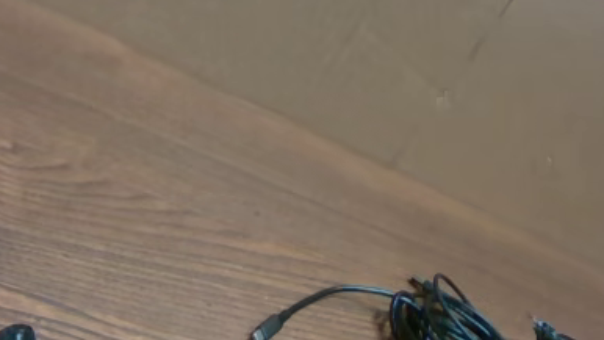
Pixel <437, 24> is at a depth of 60 cm.
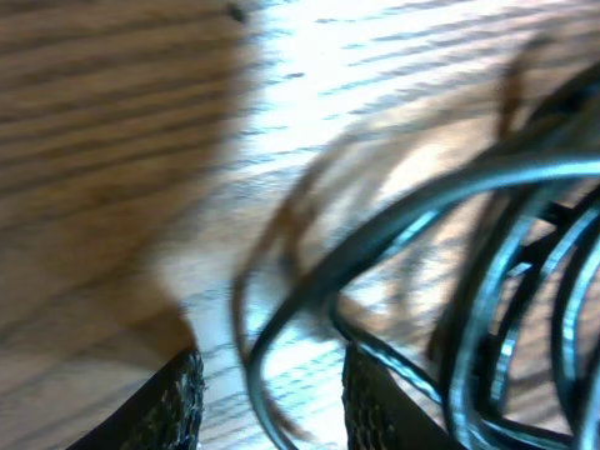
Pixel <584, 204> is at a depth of 9 cm.
